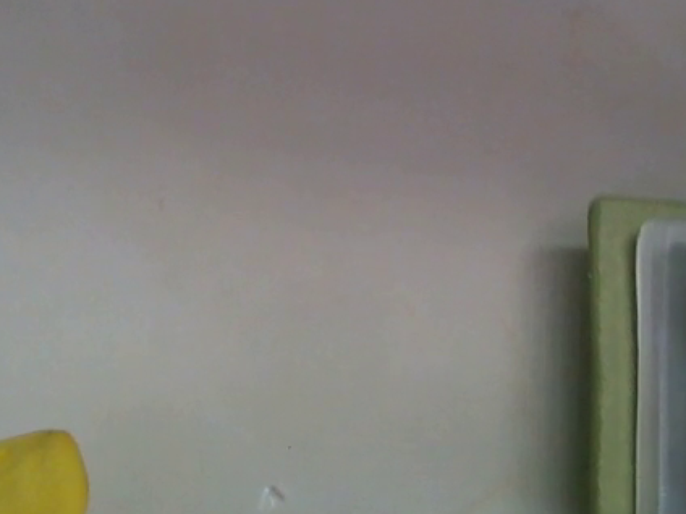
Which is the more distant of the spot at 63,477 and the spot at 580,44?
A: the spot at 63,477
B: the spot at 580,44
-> B
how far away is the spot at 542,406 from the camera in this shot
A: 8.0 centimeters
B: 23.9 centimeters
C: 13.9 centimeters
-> C
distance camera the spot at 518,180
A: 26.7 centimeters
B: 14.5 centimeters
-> B
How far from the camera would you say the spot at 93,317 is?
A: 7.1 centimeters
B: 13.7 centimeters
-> B
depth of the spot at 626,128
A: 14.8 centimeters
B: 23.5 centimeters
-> A
